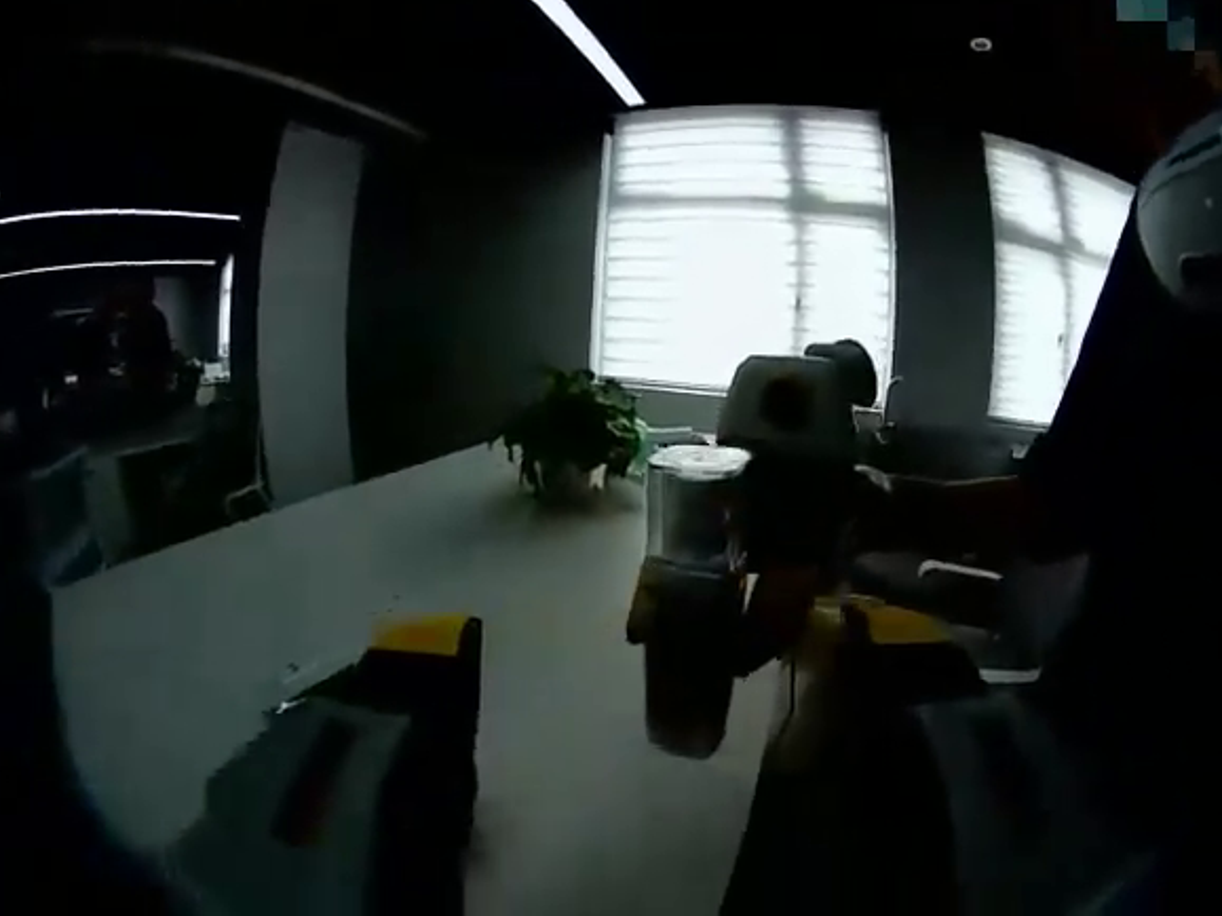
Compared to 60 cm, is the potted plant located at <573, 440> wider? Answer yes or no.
No

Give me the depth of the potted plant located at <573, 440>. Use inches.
Estimated at 43.1 in.

